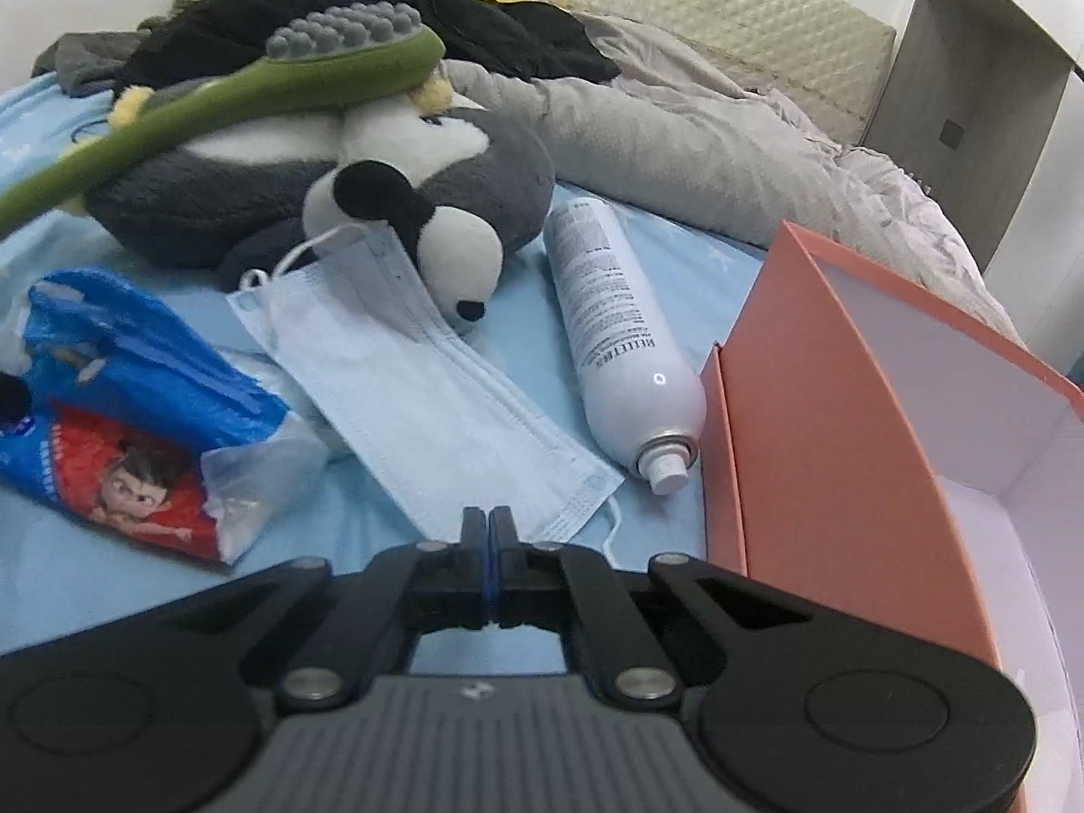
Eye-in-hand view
Question: What's the minimum gripper opening that fits around the white spray can seen at (617,347)? In inches, please. Answer in JSON.
Answer: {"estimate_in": 2.1}

Question: Work out which of the white spray can seen at (617,347) and the bed seen at (350,516) is closer to the camera. Answer in JSON.
Answer: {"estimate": "bed"}

Question: Report the depth value at the orange box seen at (847,401). In inches, please. Answer in JSON.
Answer: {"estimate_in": 6.4}

